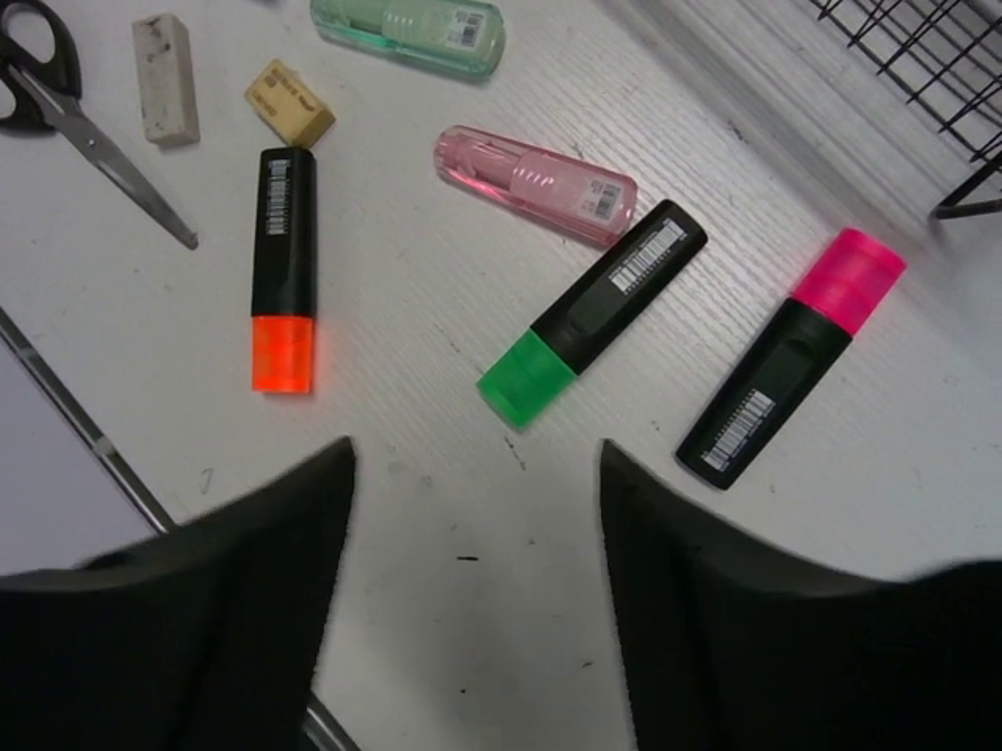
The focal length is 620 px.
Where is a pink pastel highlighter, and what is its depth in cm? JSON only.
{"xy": [586, 199], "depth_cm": 23.5}
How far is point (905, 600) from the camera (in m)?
0.032
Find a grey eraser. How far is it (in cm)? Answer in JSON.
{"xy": [162, 43], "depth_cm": 27.0}
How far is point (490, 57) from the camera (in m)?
0.245
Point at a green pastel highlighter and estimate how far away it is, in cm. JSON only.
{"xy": [569, 337], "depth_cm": 23.5}
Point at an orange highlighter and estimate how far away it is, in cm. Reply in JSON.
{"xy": [284, 301], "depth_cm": 25.8}
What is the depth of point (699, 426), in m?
0.234
